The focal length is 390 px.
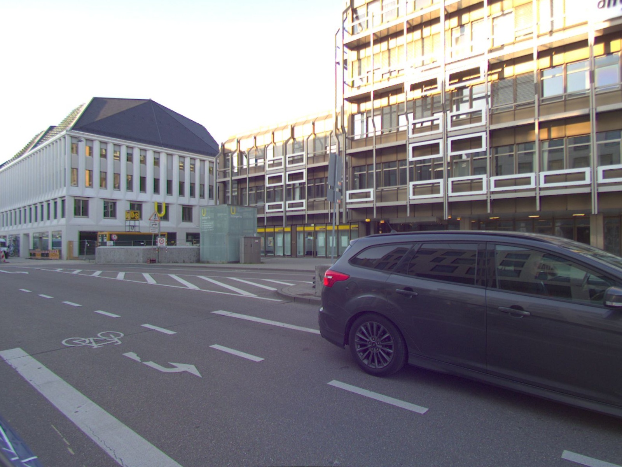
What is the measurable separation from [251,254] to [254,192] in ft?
54.9

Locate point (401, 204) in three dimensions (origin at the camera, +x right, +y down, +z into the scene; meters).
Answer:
(6.07, -1.87, 26.18)

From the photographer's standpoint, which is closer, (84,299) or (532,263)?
(532,263)

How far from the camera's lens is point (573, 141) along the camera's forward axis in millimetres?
22894

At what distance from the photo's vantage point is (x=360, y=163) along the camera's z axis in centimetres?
2936

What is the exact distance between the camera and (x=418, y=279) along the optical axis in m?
3.78

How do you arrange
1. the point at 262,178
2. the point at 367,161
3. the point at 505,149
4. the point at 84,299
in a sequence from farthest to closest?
1. the point at 262,178
2. the point at 367,161
3. the point at 505,149
4. the point at 84,299

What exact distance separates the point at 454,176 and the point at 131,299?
2178cm

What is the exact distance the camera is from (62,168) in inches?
1612

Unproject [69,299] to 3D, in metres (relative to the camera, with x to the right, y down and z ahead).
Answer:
(-6.05, 1.60, 9.63)

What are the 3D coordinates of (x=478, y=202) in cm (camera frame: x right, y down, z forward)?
(1041, -186, 2427)

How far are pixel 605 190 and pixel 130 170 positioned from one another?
44.4m

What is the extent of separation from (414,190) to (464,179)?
372 centimetres

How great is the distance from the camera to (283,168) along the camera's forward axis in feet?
118

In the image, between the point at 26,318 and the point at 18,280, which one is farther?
the point at 18,280

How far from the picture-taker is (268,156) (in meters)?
43.6

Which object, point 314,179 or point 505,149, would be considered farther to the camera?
point 314,179

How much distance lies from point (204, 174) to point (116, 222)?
13.4 metres

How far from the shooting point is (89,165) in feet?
137

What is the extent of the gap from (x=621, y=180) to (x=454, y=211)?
8482mm

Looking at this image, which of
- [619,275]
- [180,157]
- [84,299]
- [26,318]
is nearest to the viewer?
[619,275]

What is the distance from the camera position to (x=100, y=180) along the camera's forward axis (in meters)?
42.7

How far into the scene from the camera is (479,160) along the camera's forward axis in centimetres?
2761
